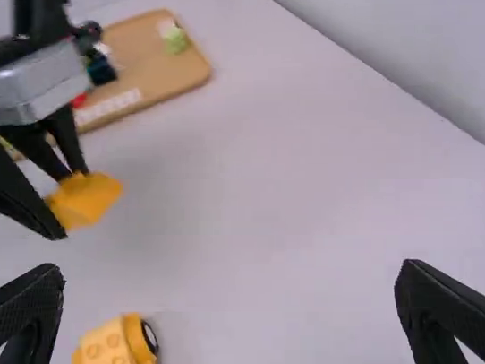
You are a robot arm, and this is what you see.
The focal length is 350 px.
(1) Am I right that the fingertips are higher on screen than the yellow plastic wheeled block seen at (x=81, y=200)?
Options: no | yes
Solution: no
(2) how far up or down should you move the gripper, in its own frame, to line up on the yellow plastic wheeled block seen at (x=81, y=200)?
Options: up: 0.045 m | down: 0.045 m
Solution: down: 0.045 m
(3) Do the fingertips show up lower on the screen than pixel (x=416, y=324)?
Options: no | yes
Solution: no
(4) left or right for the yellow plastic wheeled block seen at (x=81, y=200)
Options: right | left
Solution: left
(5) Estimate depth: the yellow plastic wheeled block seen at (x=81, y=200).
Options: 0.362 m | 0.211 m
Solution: 0.211 m
